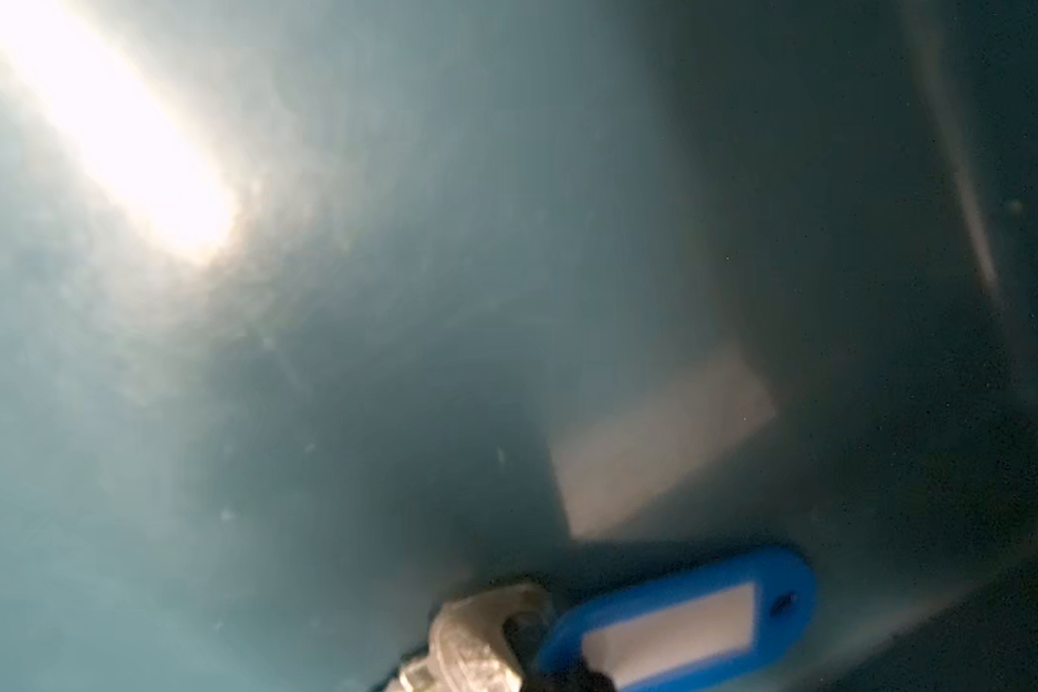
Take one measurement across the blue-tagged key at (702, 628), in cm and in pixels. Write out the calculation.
Actual size ≈ 4.1 cm
Edge pixels: (587, 664), (815, 594)
Apparent size = √((815 - 587)² + (664 - 594)²) = 239 px
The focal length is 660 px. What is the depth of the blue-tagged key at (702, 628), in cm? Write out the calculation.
Distance from the camera = focal length × actual size / apparent size = 660 × 4.1 / 239 = 11.3 cm
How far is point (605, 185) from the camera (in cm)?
8.0
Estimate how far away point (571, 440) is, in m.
0.097
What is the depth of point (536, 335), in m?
0.089
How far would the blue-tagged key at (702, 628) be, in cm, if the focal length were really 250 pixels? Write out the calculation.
Distance from the camera = focal length × actual size / apparent size = 250 × 4.1 / 239 = 4.3 cm
